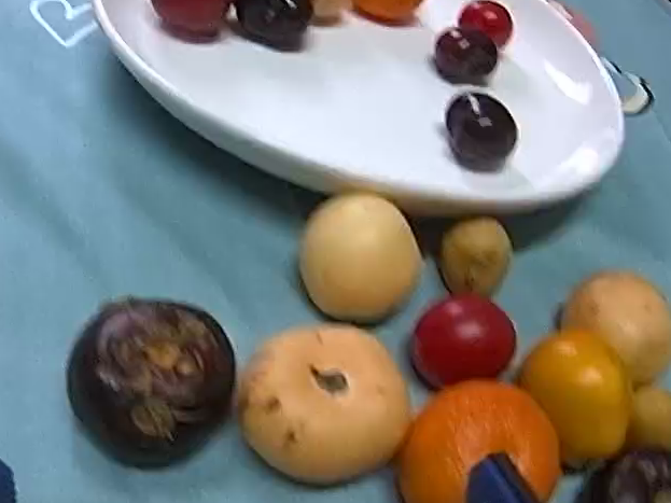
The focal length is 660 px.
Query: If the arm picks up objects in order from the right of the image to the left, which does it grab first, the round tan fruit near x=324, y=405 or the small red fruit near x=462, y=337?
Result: The small red fruit
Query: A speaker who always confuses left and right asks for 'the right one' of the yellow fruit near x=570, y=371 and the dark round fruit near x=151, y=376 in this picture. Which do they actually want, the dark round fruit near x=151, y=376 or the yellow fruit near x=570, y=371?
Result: The dark round fruit
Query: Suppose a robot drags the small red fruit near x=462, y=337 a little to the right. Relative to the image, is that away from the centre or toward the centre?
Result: Away from the centre
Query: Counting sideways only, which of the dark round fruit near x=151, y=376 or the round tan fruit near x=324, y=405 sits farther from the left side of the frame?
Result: The round tan fruit
